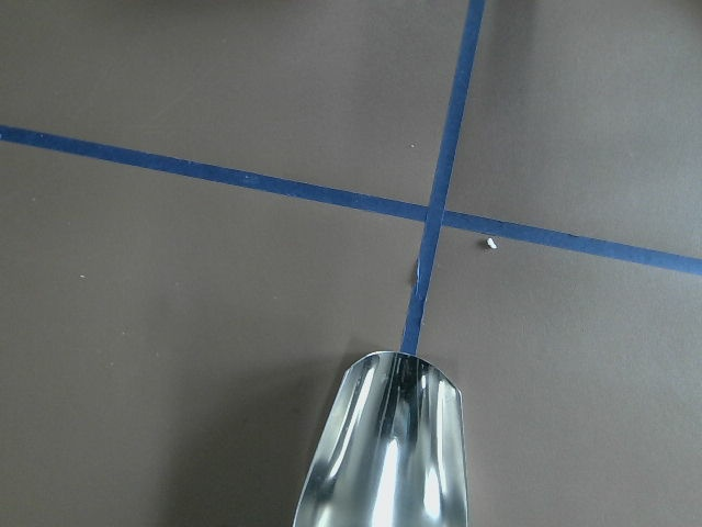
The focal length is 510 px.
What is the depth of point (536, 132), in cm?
32.4
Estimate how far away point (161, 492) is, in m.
0.320
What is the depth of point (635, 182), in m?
0.322
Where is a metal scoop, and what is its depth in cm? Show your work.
Position in the image: (388, 463)
Opposite edges: (320, 439), (463, 439)
Apparent size = 463 - 320 = 143 px
True size ≈ 8.6 cm
Distance from the camera = focal length * true size / apparent size = 510 * 8.6 / 143 = 30.7 cm
